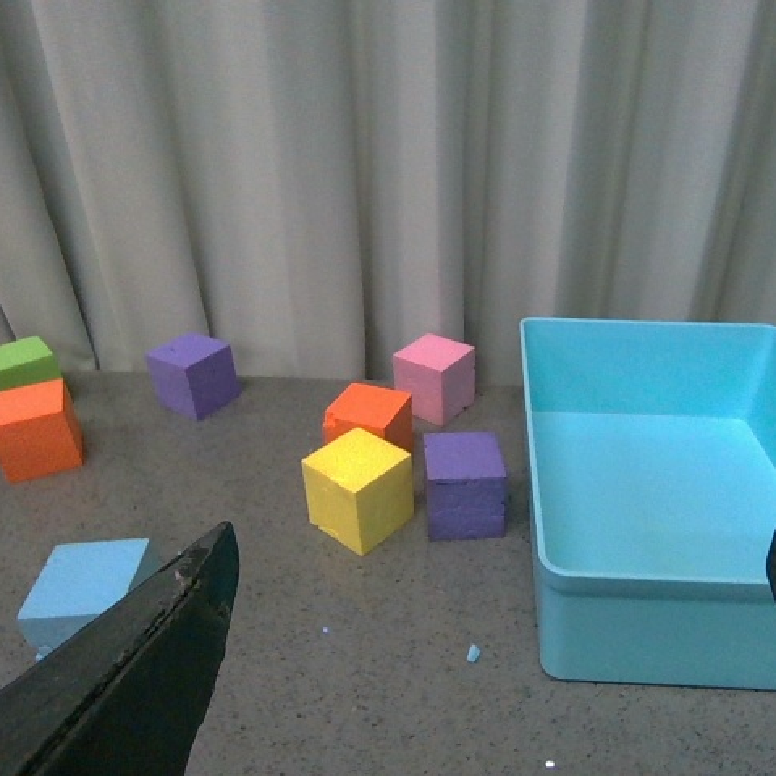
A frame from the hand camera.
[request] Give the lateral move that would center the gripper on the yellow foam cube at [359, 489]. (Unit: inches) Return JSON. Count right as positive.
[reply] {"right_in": -2.5}
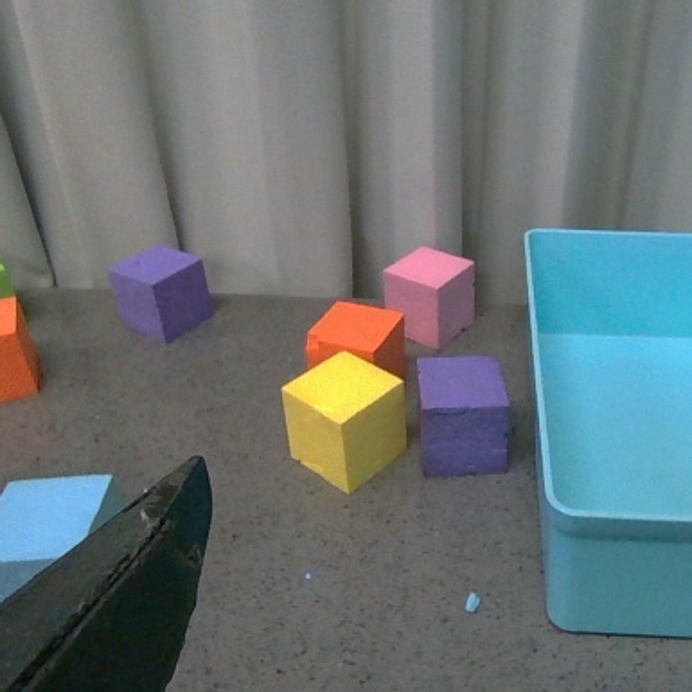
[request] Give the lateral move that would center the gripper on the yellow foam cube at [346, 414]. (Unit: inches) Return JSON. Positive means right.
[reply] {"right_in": -2.5}
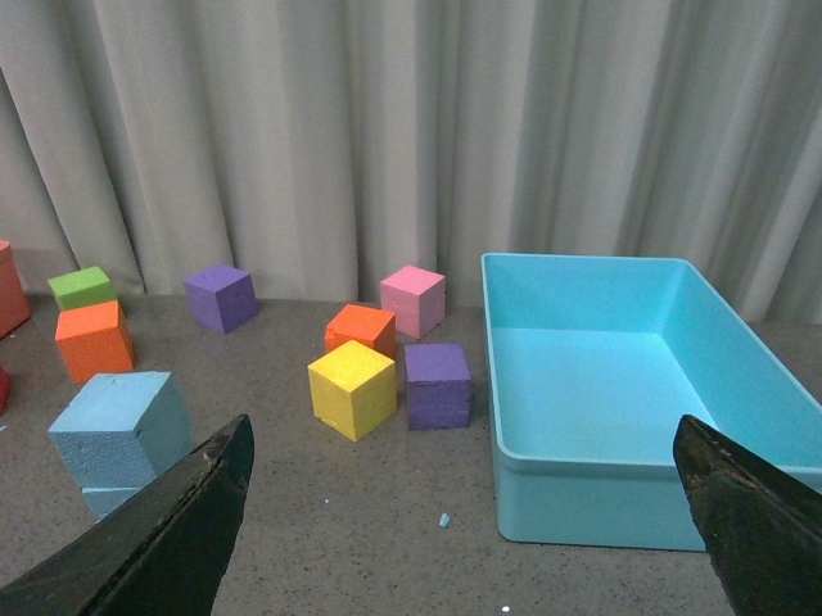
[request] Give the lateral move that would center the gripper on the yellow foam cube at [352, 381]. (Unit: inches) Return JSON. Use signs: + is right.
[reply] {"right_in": -2.4}
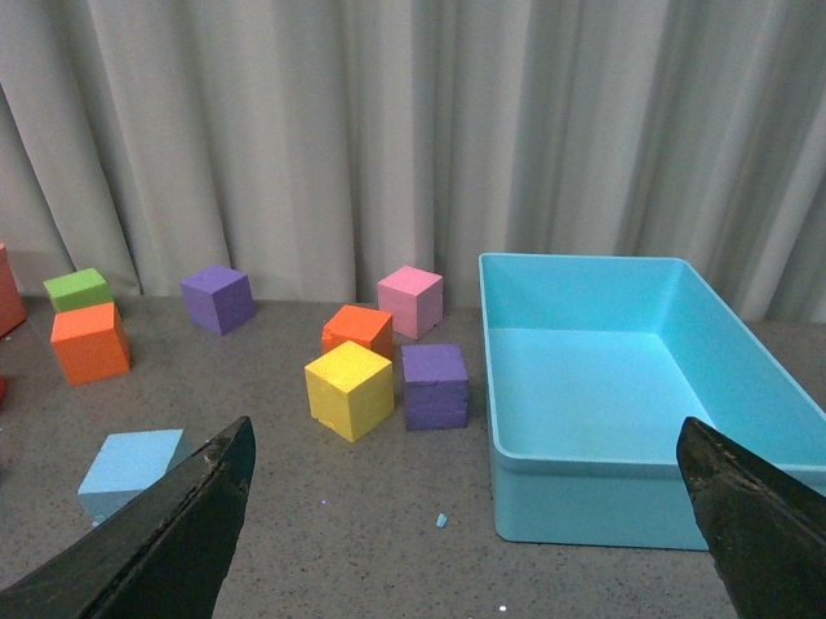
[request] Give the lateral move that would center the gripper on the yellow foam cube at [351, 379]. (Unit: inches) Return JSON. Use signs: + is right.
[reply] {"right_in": -2.5}
